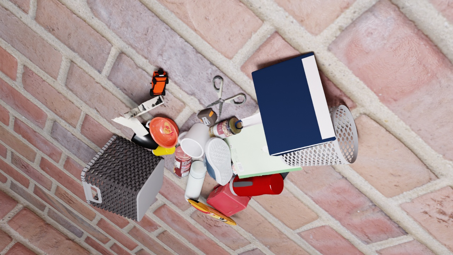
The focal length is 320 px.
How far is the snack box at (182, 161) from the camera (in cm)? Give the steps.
Edges: (180, 146), (178, 176)
Actual span across the view ≈ 12.3 cm
Apparent span = √((180 - 178)² + (176 - 146)²) = 30 px
Distance = focal length · actual span / apparent span = 320 · 12.3 / 30 = 131.2 cm
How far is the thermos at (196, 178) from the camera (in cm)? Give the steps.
Edges: (197, 160), (187, 200)
Actual span across the view ≈ 17.4 cm
Apparent span = √((197 - 187)² + (200 - 160)²) = 41 px
Distance = focal length · actual span / apparent span = 320 · 17.4 / 41 = 135.8 cm
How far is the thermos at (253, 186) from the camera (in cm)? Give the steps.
Edges: (229, 186), (283, 184)
Actual span across the view ≈ 19.6 cm
Apparent span = √((283 - 229)² + (186 - 184)²) = 54 px
Distance = focal length · actual span / apparent span = 320 · 19.6 / 54 = 116.1 cm
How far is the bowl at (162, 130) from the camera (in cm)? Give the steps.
Edges: (164, 117), (164, 147)
Actual span across the view ≈ 11.5 cm
Apparent span = 147 - 117 = 30 px
Distance = focal length · actual span / apparent span = 320 · 11.5 / 30 = 122.7 cm
